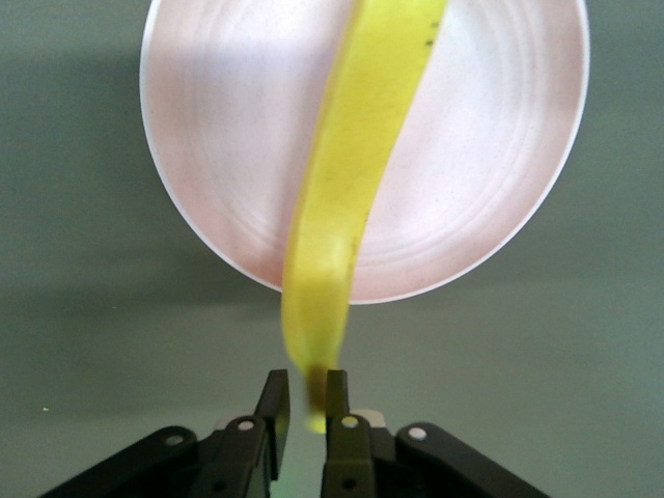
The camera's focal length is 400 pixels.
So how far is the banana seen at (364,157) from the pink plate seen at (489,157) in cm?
approx. 7.9cm
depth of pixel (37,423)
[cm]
approx. 30.5cm
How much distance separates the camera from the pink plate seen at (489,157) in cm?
approx. 20.4cm
